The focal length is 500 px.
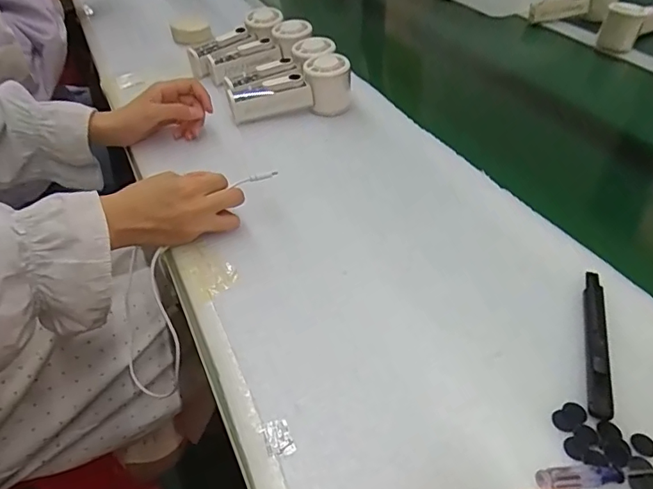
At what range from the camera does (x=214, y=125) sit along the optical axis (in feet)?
1.958

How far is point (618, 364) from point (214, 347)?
28.9cm

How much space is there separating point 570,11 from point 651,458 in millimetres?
843

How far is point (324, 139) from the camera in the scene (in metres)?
0.642

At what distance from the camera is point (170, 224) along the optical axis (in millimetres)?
435

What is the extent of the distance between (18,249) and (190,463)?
0.795 meters

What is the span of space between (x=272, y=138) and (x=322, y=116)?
0.231 ft

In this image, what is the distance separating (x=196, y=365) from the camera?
0.615 meters

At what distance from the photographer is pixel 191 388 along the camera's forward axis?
2.083 feet

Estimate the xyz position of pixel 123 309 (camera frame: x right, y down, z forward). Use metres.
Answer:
(-0.226, 0.072, 0.556)

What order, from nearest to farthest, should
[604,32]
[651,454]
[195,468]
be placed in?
[651,454] < [604,32] < [195,468]

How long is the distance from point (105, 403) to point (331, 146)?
0.403 m

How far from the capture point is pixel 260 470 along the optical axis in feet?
0.998

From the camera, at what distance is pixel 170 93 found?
0.566 m

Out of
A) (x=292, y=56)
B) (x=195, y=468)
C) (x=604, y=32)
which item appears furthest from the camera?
(x=195, y=468)

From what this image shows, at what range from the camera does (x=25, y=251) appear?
0.382m

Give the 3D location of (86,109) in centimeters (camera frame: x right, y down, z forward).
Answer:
(-26.3, -14.8, 54.7)

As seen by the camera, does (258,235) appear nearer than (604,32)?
Yes

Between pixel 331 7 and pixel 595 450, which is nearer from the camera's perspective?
pixel 595 450

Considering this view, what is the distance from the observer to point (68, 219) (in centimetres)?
39.4

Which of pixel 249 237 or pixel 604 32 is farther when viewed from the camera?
pixel 604 32

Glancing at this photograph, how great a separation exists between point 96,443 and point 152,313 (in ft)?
0.552

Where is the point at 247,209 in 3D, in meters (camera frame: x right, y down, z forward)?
(-0.077, -0.034, 0.489)
